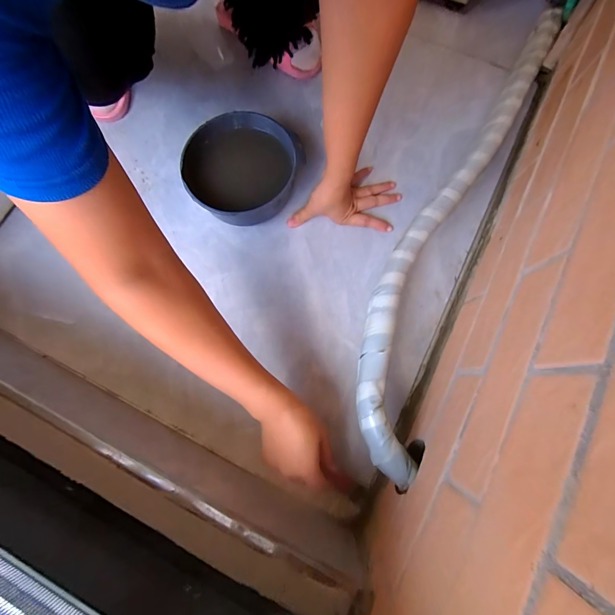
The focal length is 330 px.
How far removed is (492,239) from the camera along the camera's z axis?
1.488 ft

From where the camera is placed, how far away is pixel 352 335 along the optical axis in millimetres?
479

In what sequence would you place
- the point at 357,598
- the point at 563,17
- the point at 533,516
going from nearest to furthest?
the point at 533,516 < the point at 357,598 < the point at 563,17

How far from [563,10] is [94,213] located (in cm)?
74.5

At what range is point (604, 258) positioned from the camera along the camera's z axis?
216 mm

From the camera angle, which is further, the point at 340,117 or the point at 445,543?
the point at 340,117

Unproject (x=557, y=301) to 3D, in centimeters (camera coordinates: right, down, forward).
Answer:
(18.4, -0.4, 24.3)

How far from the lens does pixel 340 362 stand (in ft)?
1.55

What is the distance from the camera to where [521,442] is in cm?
21.1

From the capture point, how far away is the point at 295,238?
20.18 inches

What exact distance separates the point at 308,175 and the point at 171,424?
425 millimetres

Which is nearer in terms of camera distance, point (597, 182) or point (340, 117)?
point (597, 182)

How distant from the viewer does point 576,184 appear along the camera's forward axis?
0.30 m

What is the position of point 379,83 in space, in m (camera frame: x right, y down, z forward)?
(0.069, -0.218, 0.319)

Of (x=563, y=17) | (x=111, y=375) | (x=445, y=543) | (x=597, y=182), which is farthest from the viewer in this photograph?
(x=563, y=17)

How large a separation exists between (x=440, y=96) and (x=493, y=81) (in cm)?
9.5

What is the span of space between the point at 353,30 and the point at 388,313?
0.28m

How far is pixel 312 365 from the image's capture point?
470 mm

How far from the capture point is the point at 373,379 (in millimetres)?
373

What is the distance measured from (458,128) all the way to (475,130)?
1.06 inches

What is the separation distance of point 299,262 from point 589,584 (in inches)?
16.95

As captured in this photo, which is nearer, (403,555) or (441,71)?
(403,555)

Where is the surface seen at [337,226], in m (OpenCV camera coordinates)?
(0.047, -0.126, 0.511)
